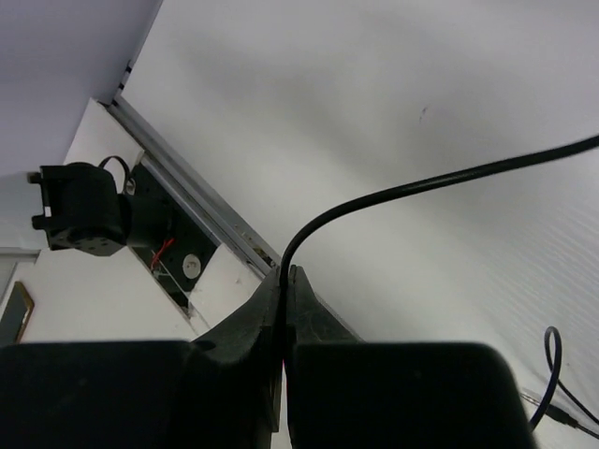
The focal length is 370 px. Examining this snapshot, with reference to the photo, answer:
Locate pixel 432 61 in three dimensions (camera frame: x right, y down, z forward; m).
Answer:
(0.112, -0.141, 0.311)

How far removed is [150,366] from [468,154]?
306 mm

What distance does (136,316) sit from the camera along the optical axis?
1.675ft

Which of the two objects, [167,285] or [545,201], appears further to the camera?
[167,285]

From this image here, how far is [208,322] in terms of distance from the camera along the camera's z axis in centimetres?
43.0

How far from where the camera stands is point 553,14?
0.266 metres

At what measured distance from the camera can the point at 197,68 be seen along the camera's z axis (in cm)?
47.4

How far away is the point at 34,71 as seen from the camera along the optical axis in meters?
0.530

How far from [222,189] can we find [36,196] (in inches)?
7.14

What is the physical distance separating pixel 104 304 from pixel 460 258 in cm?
50.7

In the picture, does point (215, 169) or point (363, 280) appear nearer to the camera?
point (363, 280)

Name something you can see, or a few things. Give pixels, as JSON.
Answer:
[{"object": "thin dark cable", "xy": [402, 193]}]

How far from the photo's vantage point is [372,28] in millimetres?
344

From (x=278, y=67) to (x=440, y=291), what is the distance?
28.3 cm

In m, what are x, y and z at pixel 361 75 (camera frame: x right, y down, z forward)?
(0.057, -0.143, 0.347)

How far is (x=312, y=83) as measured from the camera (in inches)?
14.79

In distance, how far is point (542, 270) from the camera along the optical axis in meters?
0.260

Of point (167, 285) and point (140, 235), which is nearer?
point (140, 235)
